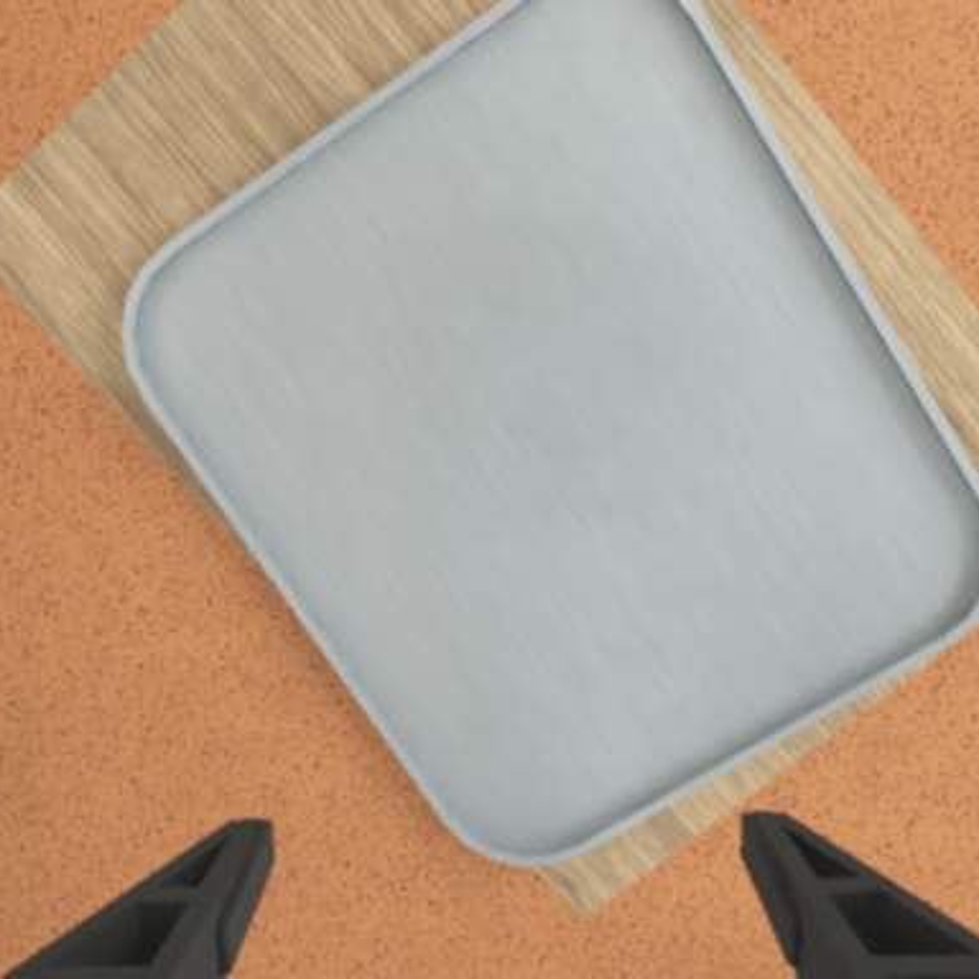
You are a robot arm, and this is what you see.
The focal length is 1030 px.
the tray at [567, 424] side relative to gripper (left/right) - right
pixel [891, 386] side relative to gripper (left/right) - right
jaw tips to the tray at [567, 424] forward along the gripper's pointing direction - 30.0cm
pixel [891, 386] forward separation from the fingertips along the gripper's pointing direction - 29.4cm
